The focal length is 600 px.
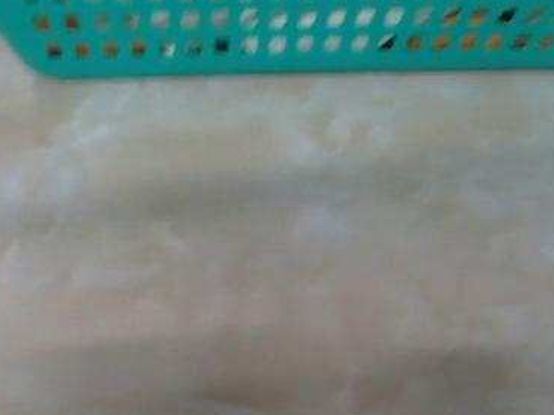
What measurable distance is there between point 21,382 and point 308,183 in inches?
4.38

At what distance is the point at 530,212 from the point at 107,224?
0.14m

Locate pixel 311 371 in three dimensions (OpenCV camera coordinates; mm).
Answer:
(10, 46, 164)

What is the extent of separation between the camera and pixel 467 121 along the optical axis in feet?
0.77

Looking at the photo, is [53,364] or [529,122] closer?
[53,364]

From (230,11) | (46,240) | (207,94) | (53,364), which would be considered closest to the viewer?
(53,364)

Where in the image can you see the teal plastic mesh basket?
[320, 12]

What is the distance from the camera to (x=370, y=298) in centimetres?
18.0

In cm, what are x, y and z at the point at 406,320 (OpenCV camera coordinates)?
(3.8, 3.4, 17.5)

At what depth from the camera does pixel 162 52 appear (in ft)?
0.77

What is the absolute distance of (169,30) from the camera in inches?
8.71

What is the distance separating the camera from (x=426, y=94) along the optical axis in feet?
0.80

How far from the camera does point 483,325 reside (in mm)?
174

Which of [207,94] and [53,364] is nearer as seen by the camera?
[53,364]

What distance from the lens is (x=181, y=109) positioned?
0.24 metres

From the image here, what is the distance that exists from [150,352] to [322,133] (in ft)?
0.35

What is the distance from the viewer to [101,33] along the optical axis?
22.0 centimetres

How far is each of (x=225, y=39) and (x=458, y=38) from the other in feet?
0.29
